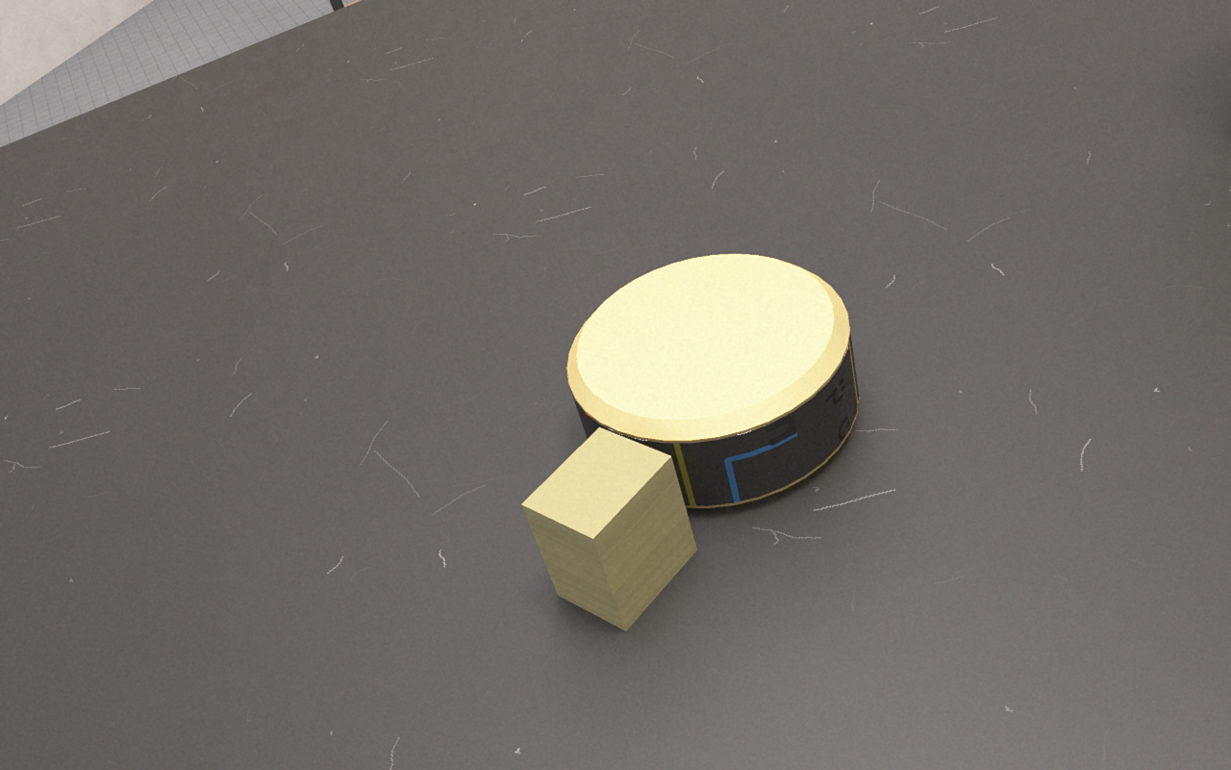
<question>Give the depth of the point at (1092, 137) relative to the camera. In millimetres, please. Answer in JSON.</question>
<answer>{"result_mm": 451}</answer>
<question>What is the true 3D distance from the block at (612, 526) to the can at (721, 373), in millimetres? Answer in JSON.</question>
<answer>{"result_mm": 61}</answer>
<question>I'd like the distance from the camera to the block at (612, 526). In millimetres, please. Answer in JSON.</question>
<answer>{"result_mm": 306}</answer>
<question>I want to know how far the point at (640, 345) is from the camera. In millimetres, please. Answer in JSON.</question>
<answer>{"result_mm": 360}</answer>
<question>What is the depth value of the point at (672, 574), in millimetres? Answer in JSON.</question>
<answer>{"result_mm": 334}</answer>
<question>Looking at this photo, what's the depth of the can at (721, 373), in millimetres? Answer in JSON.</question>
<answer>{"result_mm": 341}</answer>
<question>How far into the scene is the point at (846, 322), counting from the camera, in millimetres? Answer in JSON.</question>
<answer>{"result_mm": 351}</answer>
